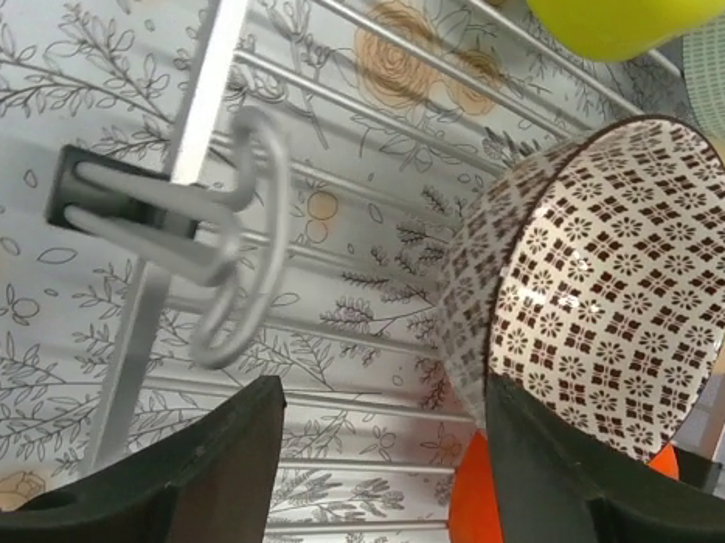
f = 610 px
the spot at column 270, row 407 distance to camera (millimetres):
137
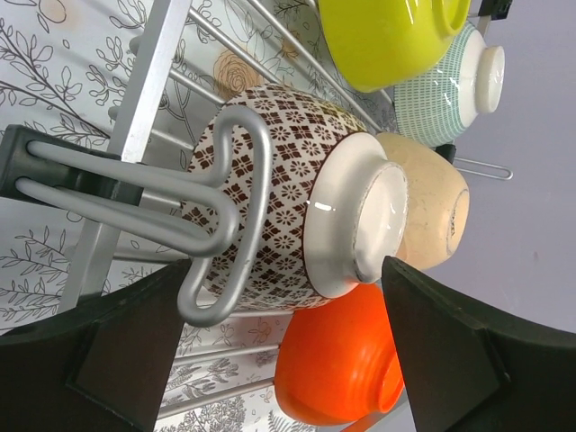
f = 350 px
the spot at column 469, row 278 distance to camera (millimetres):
372
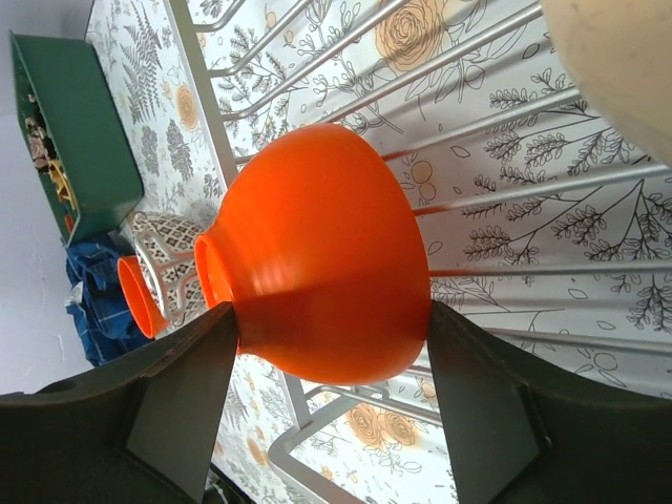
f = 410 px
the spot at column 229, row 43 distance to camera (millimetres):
293
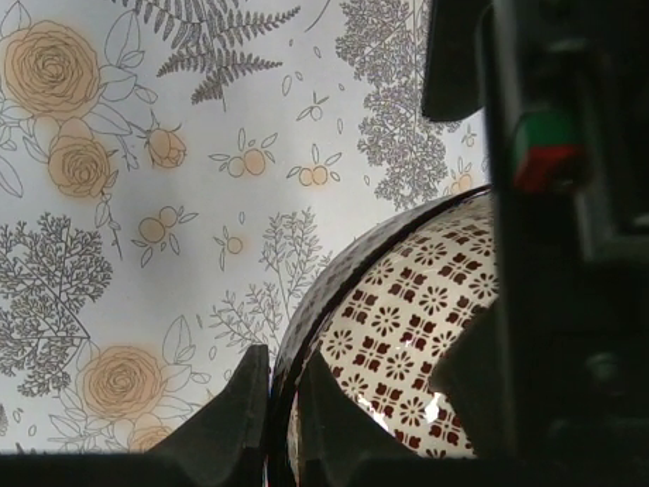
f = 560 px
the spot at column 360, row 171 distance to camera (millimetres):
306
